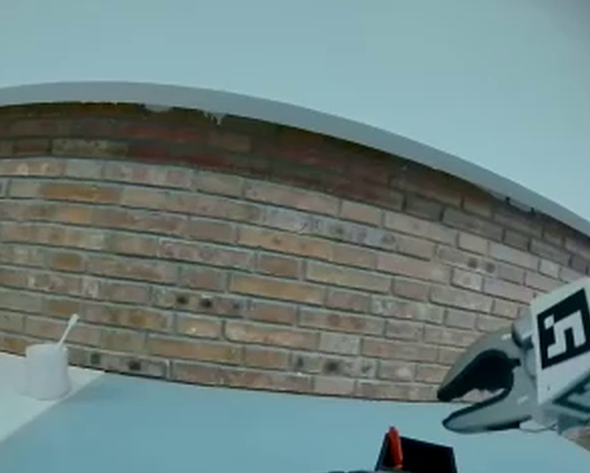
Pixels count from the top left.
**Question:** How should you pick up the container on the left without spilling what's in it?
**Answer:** Grip it gently around its sides and keep it upright so the thin stick doesn't fall out.

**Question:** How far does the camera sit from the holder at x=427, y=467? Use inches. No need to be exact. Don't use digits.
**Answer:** eleven inches

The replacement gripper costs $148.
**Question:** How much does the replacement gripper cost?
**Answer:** It costs $148.

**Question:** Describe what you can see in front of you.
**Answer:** A brick wall runs across the view, with a pale surface above it and a light blue surface below. A white cup with a thin stick in it stands on the left, and a gripper with a black and white marker reaches in from the right. Near the bottom edge there is a dark object with a red part.

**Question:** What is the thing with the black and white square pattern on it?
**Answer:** It's a gripper with a marker on it.

